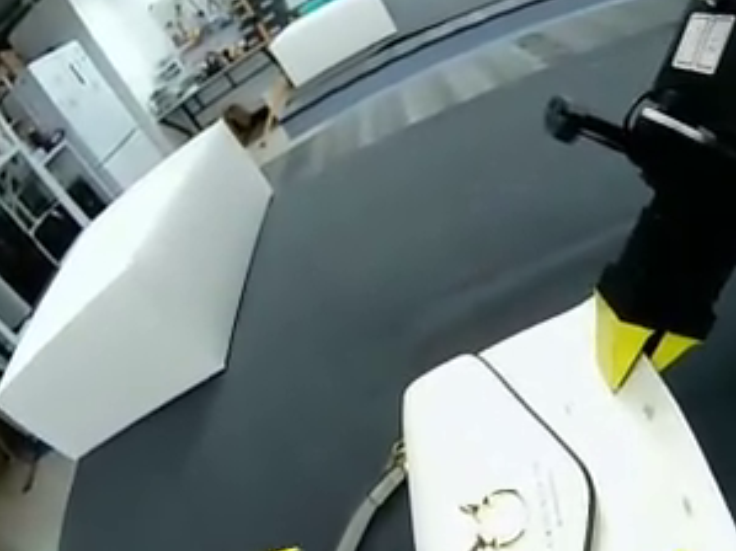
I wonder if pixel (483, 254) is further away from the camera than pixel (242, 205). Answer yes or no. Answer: no
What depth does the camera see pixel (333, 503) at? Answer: roughly 31.7 centimetres
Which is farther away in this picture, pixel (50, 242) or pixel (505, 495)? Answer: pixel (50, 242)
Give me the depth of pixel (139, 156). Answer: roughly 446.8 centimetres
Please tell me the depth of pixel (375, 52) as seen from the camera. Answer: roughly 126.0 centimetres
